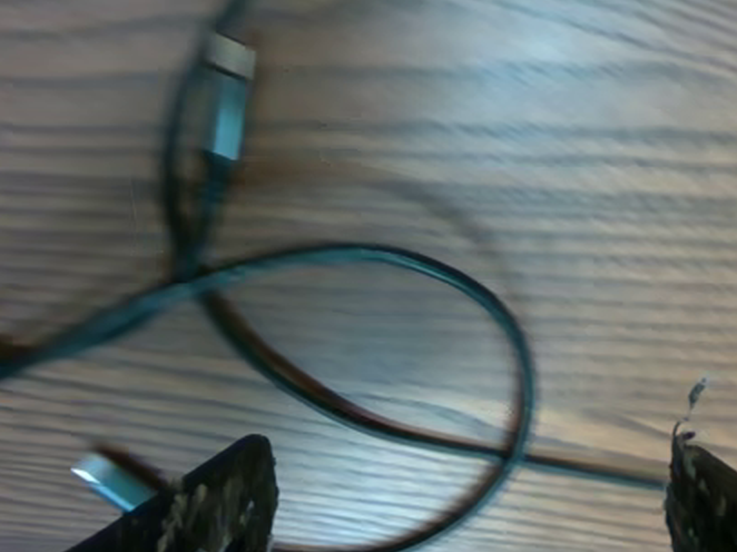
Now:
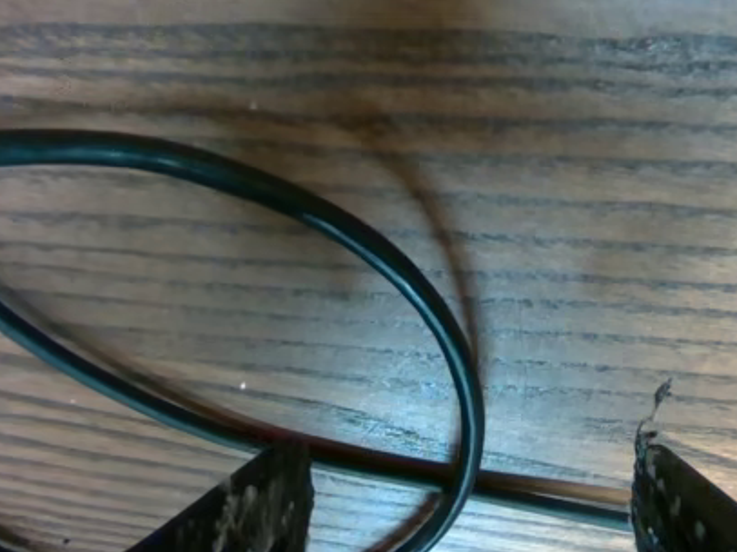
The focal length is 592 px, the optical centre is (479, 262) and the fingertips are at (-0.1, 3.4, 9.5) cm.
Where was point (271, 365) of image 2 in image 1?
[401, 380]
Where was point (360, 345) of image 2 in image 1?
[460, 365]
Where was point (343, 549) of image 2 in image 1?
[427, 512]
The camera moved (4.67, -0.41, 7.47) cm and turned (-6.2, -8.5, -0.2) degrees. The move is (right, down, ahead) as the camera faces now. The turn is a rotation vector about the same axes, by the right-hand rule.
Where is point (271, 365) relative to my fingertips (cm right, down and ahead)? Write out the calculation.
Match in image 1: (401, 380)
Lens distortion: small
Corrected for the turn = (401, 380) rotated by (6.2, 8.5, 0.2) degrees = (490, 314)
Disparity in x = 490 − 271 = 219 px
Pixels from centre = 490 − 479 = 11 px
Depth = (focal length × move right − pixels from centre × move ahead) / disparity = (592 × 4.67 − 11 × 7.47) / 219 = (2764.64 − 82.17) / 219 = 2682.47 / 219 = 12.2 cm
Right of the camera = (x − centre x) × depth / focal length = (271 − 479) × 12.2 / 592 = -4.3 cm
Down from the camera = (y − centre y) × depth / focal length = (365 − 262) × 12.2 / 592 = 2.1 cm
From the fingertips = (right, down, depth) − fingertips = (-4.3, 2.1, 12.2) − (-0.1, 3.4, 9.5) = (-4.2, -1.3, 2.7) cm
Between the fingers? no
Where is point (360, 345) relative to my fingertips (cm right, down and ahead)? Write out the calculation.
Match in image 1: (460, 365)
Lens distortion: small
Corrected for the turn = (460, 365) rotated by (6.2, 8.5, 0.2) degrees = (548, 300)
Disparity in x = 548 − 360 = 188 px
Pixels from centre = 548 − 479 = 69 px
Depth = (focal length × move right − pixels from centre × move ahead) / disparity = (592 × 4.67 − 69 × 7.47) / 188 = (2764.64 − 515.43) / 188 = 2249.21 / 188 = 12.0 cm
Right of the camera = (x − centre x) × depth / focal length = (360 − 479) × 12.0 / 592 = -2.4 cm
Down from the camera = (y − centre y) × depth / focal length = (345 − 262) × 12.0 / 592 = 1.7 cm
From the fingertips = (right, down, depth) − fingertips = (-2.4, 1.7, 12.0) − (-0.1, 3.4, 9.5) = (-2.3, -1.7, 2.5) cm
Between the fingers? no
